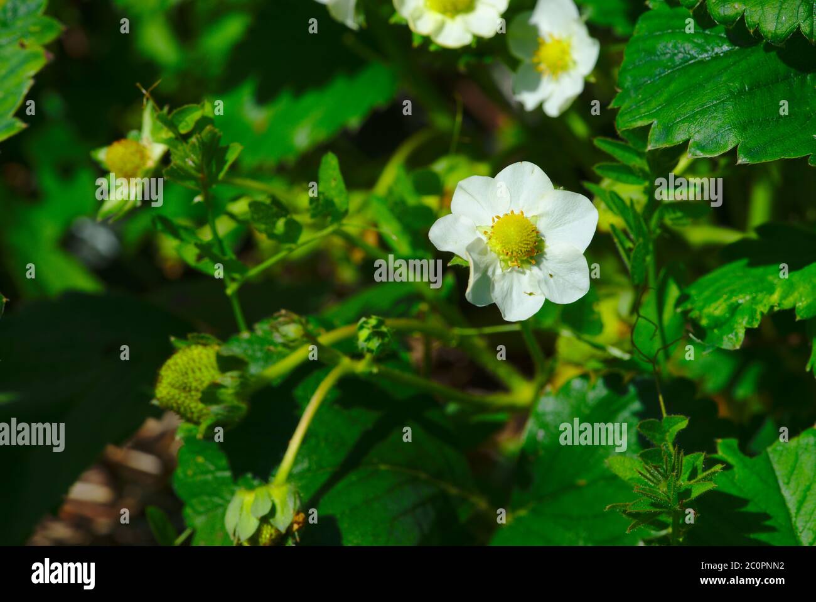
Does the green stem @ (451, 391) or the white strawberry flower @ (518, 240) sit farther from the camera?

the green stem

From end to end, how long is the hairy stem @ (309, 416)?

0.023 m

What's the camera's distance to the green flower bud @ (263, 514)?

0.185 m

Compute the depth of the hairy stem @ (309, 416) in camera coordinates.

0.194 m

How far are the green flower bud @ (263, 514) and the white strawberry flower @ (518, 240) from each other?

0.058 m

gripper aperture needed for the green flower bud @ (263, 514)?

0.012 m

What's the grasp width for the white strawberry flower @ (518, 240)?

0.025 m

